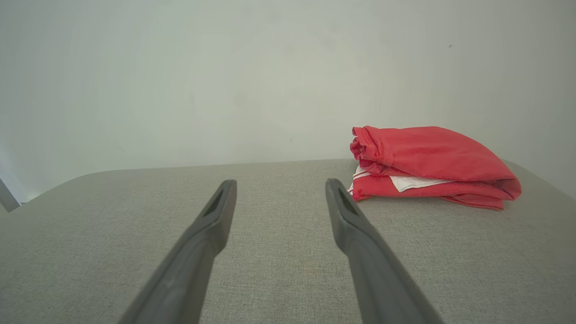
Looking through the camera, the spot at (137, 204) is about 36.8 cm away.
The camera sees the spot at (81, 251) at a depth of 29.1 cm.
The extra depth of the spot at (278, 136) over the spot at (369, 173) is 30.2 cm.
